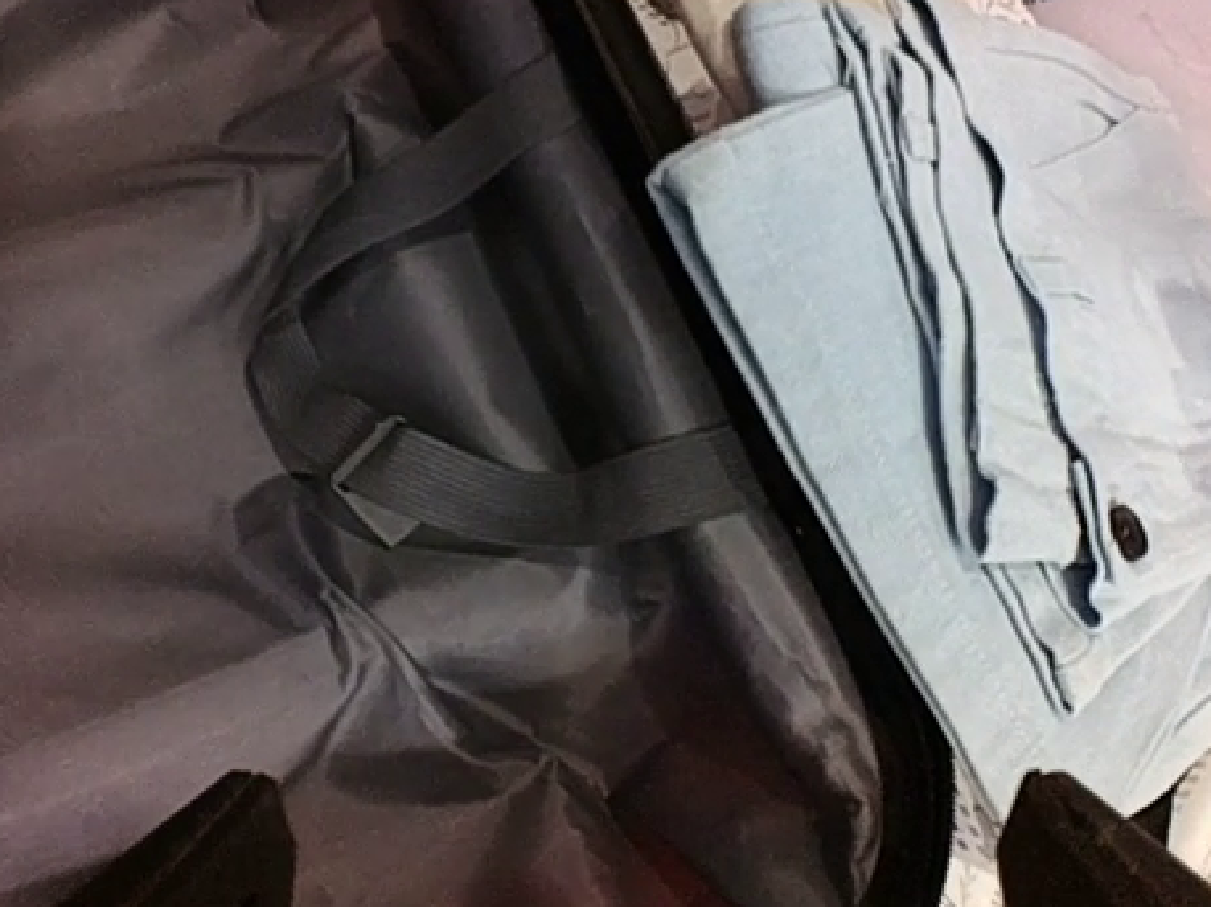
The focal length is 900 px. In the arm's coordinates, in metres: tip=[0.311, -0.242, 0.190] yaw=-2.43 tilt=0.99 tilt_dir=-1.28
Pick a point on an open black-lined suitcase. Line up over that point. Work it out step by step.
Open black-lined suitcase: pixel (72, 337)
Spot straight below the gripper: (332, 776)
Gap right in the image ~ -0.093 m
Gap up in the image ~ 0.112 m
Image right, in the arm's axes = (cos(yaw), sin(yaw)) = (cos(-2.43), sin(-2.43)) = (-0.757, -0.653)
Image up, in the arm's axes = (-sin(yaw), cos(yaw)) = (0.653, -0.757)
Move = gap right * image right + gap up * image up = -0.093 * (-0.757, -0.653) + 0.112 * (0.653, -0.757) = (0.144, -0.024) m
Goal = tip + move = (0.311, -0.242) + (0.144, -0.024) = (0.455, -0.266) m
Distance to move = sqrt(0.144**2 + (-0.024)**2) = 0.146 m
Lined up to begin with (within 0.02 m)? 0.146 >= 0.02, so no
